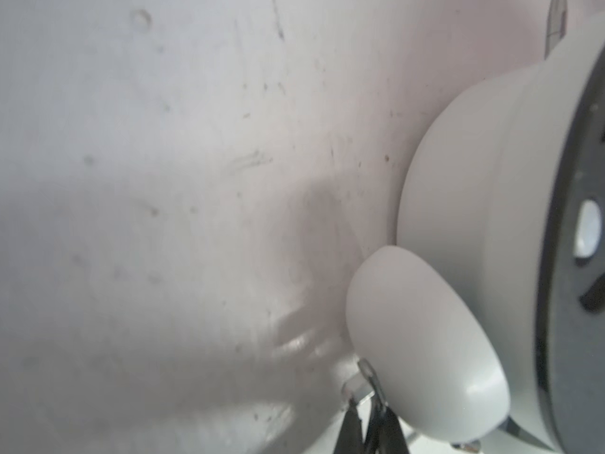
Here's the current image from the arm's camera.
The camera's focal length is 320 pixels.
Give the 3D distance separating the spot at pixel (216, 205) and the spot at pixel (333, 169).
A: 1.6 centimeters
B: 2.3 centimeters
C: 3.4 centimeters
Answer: C
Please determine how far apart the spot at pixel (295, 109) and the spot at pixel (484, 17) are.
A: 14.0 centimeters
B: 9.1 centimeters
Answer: B
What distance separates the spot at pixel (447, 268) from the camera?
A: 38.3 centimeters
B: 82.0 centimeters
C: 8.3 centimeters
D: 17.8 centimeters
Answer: C
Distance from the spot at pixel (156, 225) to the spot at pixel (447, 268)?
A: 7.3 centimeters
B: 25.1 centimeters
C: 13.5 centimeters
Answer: A
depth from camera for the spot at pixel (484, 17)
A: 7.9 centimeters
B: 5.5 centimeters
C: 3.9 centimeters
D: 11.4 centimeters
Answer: D
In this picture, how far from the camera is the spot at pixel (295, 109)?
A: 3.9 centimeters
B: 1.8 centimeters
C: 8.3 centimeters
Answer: C
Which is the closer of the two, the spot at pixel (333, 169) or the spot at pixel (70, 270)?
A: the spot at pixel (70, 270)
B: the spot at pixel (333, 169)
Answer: A
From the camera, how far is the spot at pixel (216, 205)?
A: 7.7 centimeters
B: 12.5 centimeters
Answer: A
